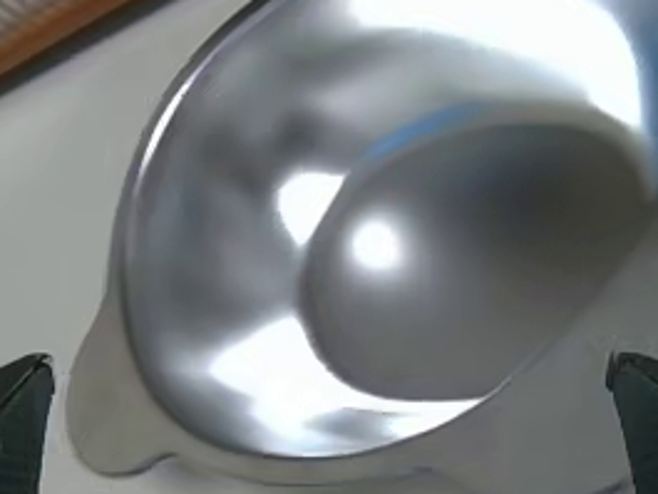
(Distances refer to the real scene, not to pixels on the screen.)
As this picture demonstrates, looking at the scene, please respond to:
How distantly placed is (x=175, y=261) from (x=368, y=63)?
6.5 cm

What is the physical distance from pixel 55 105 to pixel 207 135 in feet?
0.45

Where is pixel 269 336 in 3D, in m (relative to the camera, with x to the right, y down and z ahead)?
(-0.014, 0.021, 0.226)

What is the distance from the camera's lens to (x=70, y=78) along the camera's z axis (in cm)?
35.5

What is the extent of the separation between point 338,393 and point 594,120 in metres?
0.08

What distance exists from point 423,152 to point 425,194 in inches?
0.42

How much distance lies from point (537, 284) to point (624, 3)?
0.186ft

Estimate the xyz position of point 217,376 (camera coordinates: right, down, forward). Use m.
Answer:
(-0.025, 0.029, 0.213)

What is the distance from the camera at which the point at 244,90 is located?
0.24 m

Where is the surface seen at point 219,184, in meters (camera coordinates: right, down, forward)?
(-0.027, -0.015, 0.238)

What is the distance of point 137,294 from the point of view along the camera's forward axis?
0.728 ft

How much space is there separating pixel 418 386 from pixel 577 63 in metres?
0.07

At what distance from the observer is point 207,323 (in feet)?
0.73

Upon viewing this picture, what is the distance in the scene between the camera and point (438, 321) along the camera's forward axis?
210 millimetres

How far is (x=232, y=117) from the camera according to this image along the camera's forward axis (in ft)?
0.79

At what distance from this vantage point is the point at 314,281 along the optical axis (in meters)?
0.24

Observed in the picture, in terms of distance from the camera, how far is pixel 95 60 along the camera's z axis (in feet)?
1.14

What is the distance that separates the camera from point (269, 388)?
0.704 feet
